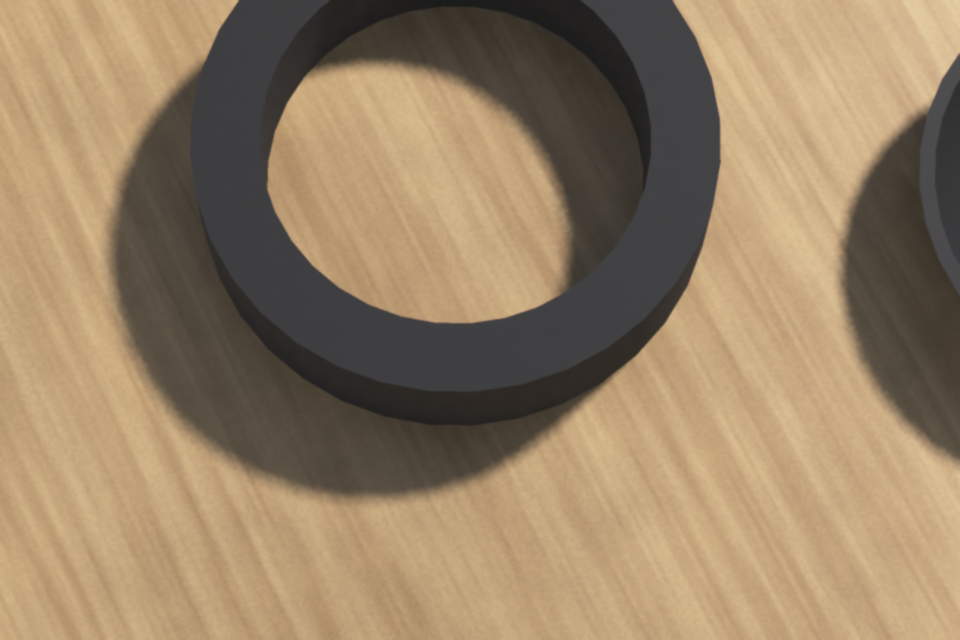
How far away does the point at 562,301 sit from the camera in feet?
1.82

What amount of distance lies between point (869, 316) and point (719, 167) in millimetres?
46

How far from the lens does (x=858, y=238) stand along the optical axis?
58.4 cm

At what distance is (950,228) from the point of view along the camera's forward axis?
0.57m

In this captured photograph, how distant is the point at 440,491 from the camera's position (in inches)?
22.32

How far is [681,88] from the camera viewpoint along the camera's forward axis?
22.33 inches

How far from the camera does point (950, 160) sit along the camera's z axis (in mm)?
572

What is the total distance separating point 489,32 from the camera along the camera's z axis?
59.6 cm

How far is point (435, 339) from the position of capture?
1.808 feet

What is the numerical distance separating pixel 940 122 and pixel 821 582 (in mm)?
93

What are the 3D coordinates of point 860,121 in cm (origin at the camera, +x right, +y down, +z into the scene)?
(7.7, -4.0, 59.1)

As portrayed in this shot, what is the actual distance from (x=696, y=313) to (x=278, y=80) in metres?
0.10

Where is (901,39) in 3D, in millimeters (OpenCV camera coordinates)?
(87, -58, 597)

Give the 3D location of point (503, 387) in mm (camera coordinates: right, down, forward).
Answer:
(4, 13, 549)

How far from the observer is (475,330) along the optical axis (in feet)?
1.81

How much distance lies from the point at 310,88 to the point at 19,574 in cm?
11.5

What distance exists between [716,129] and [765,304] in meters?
0.04

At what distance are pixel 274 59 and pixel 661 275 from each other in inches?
3.42
